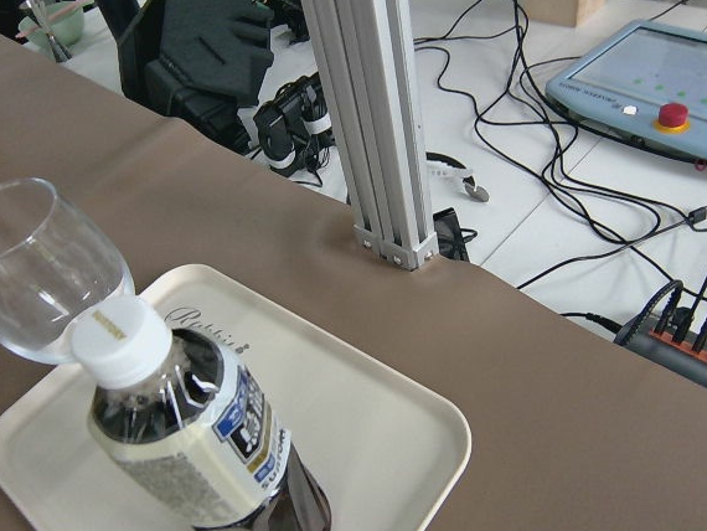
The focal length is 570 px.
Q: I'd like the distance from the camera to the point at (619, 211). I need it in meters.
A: Depth: 0.627 meters.
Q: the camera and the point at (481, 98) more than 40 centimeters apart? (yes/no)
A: Yes.
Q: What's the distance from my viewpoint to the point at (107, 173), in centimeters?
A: 66.9 centimeters.
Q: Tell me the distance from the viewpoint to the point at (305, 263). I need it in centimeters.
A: It's about 50.8 centimeters away.
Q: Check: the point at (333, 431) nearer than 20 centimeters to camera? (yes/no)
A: No.
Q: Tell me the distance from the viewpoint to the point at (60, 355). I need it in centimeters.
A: It's 30.8 centimeters away.
